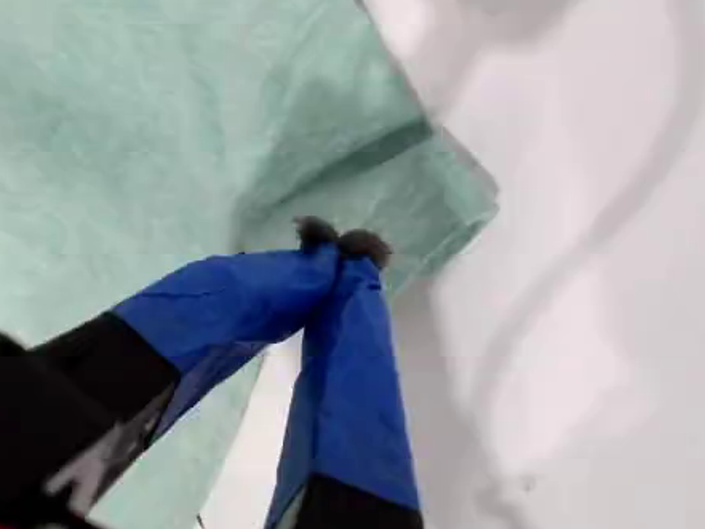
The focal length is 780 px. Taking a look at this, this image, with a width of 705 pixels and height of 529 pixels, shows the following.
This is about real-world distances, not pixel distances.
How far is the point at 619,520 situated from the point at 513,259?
10.1cm

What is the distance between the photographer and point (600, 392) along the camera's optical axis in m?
0.268

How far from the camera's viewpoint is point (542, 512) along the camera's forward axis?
28.7 cm

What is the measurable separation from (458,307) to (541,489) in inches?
2.91

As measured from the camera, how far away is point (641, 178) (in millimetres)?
247

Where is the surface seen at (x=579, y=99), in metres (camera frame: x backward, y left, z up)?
(-0.247, -0.069, 0.050)

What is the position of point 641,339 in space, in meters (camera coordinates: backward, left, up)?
(-0.259, -0.094, -0.025)

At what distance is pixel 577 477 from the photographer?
0.913 ft

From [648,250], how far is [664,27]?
0.066 metres

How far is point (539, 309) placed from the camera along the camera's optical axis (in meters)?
0.267

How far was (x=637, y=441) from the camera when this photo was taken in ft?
0.881

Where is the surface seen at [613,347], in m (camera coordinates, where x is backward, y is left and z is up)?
(-0.263, -0.086, -0.028)

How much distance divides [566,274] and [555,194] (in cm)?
2.7

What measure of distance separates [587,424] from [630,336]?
35 mm

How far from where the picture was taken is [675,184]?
24.5 cm

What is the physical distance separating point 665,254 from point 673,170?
26 mm

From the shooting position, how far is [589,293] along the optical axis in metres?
0.261

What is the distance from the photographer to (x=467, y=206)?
258 mm
